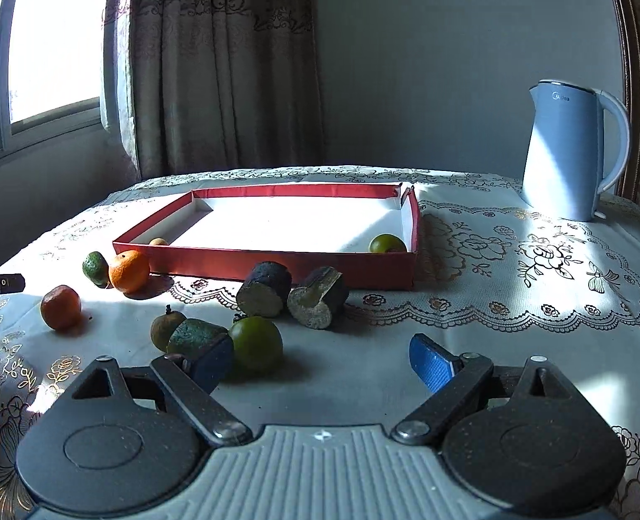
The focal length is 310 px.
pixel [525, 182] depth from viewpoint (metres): 0.454
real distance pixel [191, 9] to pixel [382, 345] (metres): 1.062
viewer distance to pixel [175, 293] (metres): 0.261
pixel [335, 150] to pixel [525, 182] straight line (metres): 1.003
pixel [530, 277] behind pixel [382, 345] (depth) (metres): 0.057
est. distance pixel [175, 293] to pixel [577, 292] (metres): 0.381
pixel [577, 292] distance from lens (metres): 0.225
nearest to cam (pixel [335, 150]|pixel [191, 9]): pixel [191, 9]
